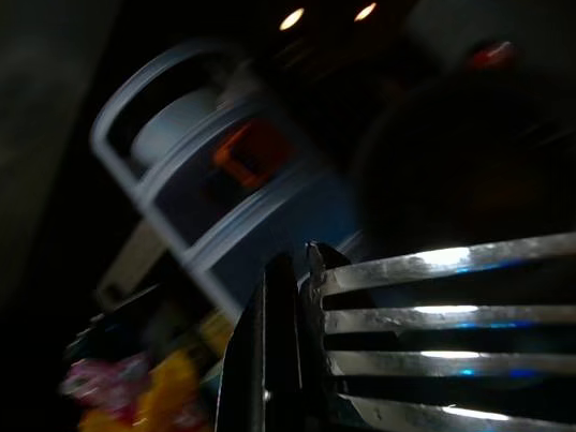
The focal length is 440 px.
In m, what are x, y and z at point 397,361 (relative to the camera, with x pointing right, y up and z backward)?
(0.016, -0.021, -0.066)

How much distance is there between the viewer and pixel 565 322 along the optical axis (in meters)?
0.07

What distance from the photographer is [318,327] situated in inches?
2.93

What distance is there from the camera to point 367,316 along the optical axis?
0.233 ft

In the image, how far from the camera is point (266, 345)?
0.07m

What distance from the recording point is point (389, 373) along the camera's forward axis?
0.07 m

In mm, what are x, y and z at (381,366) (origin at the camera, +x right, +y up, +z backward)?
(14, -22, -67)

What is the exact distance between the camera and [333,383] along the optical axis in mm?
70

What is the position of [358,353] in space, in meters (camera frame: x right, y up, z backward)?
(0.011, -0.021, -0.068)

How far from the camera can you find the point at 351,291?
0.253ft

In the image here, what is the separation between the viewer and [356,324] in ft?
0.23

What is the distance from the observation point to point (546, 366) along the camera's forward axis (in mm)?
65
